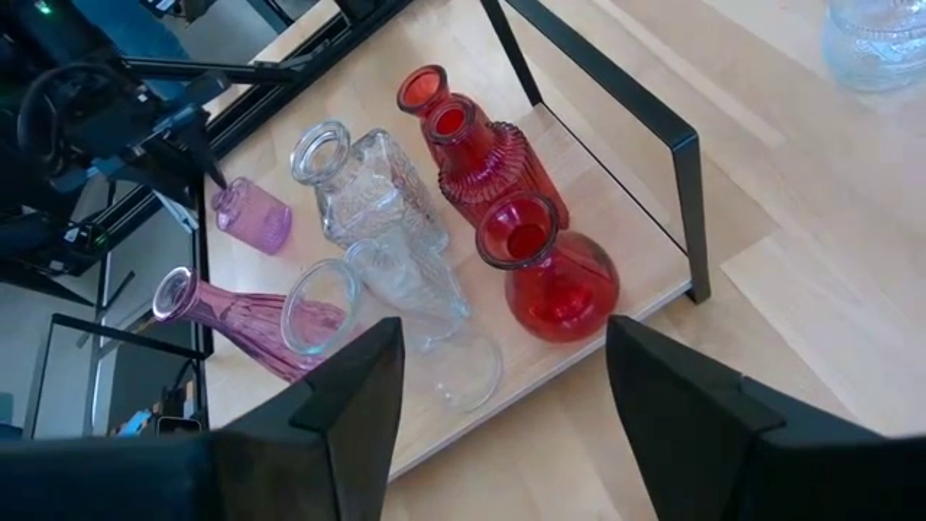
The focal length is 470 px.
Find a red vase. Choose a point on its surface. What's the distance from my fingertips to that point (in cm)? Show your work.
Where the fingertips would meet: at (507, 339), depth: about 10.9 cm
Red vase: at (560, 280), depth: about 26.0 cm
Ahead = object depth - fingertip depth = 26.0 - 10.9 = 15.1 cm
Right of the fingertips: about 4.4 cm
Down from the fingertips: about -0.7 cm
Straight-line distance = sqrt(ahead^2 + right^2 + down^2) = sqrt(15.1^2 + 4.4^2 + (-0.7)^2) = 15.7 cm
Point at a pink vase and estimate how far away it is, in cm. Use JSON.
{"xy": [242, 316], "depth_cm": 30.4}
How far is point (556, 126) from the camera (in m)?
0.378
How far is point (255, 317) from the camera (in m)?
0.309
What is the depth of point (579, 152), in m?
0.359
